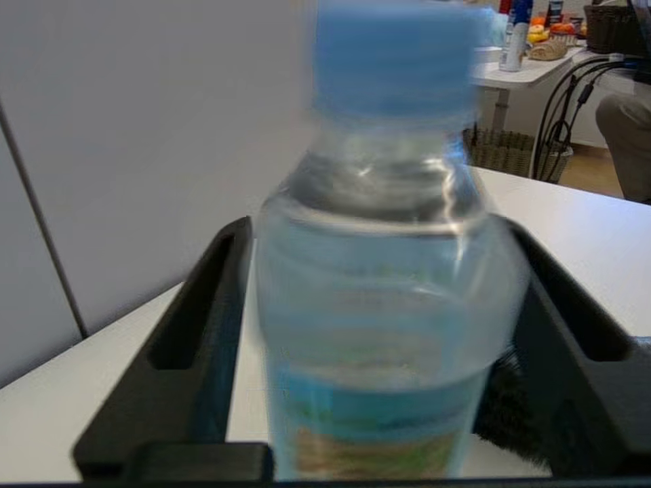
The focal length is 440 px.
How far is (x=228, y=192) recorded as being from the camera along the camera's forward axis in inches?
12.41

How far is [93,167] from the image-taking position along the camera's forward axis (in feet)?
0.758

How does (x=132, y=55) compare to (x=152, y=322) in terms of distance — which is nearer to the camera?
(x=132, y=55)

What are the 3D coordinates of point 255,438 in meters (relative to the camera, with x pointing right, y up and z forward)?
(-0.031, -0.088, 0.196)

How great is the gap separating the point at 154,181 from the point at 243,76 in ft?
0.301

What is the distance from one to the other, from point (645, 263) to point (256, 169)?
0.974ft

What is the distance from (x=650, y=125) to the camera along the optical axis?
1515mm

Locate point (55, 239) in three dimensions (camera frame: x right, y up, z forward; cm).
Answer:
(-13.8, 0.2, 22.6)

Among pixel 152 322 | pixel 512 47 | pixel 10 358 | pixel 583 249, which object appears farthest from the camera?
pixel 512 47

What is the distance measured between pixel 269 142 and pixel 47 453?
23.4cm

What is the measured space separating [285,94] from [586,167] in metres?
2.419

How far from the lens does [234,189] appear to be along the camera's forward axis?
319mm

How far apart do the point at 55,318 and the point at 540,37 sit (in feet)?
5.375

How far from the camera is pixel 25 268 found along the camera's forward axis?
0.219 meters

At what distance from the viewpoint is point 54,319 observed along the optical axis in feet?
0.785

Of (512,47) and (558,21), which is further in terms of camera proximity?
(558,21)

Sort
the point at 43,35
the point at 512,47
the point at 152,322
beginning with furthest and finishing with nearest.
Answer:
the point at 512,47, the point at 152,322, the point at 43,35

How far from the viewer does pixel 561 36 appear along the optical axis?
1422mm

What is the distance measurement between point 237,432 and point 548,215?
319mm

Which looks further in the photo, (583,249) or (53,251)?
(583,249)

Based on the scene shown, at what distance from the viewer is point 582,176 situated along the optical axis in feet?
7.091

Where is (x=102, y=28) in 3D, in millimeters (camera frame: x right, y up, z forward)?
(-107, 103, 213)

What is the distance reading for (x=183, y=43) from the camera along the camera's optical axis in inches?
9.82
